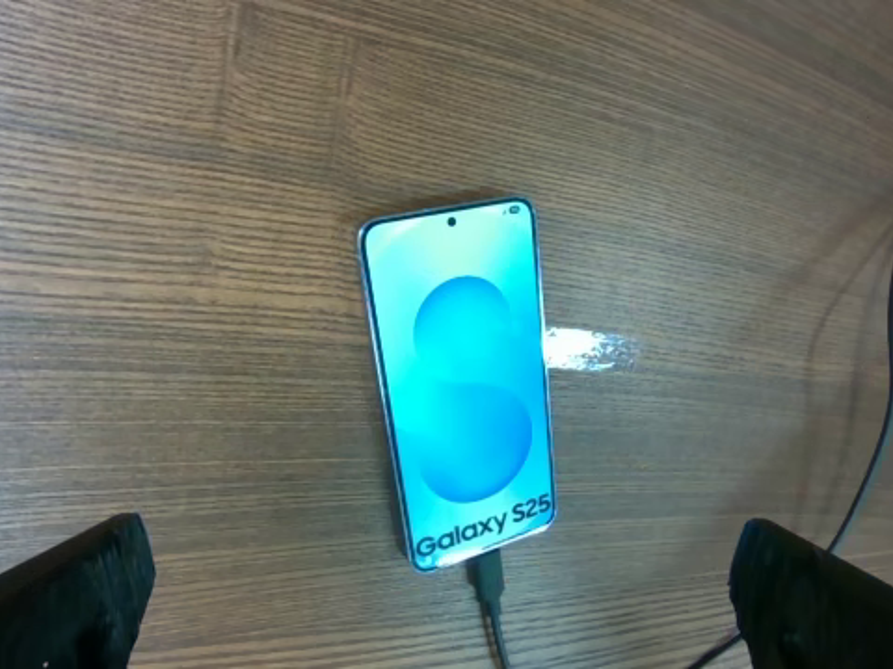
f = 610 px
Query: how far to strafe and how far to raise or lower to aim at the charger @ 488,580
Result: The offset is 1.7cm to the right and 14.4cm down.
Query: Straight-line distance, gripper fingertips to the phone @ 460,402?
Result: About 14.0cm straight-line.
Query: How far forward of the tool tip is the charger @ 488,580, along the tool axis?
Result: 12.2cm in the pointing direction.
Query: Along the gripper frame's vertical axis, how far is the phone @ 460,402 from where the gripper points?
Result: The up/down offset of the phone @ 460,402 from the tool axis, in the gripper frame, is 5.5cm down.
